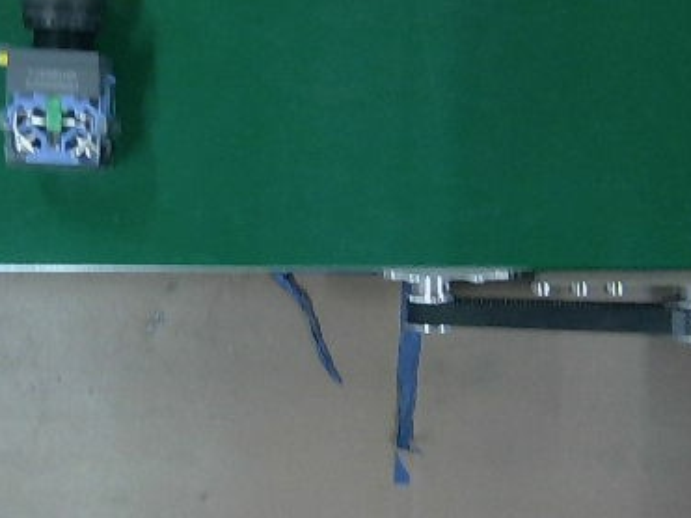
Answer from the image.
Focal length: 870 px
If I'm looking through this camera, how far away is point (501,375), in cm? Approximately 41.0 cm.
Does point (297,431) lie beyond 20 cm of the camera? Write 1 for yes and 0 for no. 1
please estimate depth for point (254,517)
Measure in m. Approximately 0.404 m.
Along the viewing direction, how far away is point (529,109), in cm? Approximately 33.3 cm.
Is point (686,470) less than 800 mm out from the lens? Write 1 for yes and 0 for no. 1
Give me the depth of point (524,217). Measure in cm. Approximately 33.4 cm.
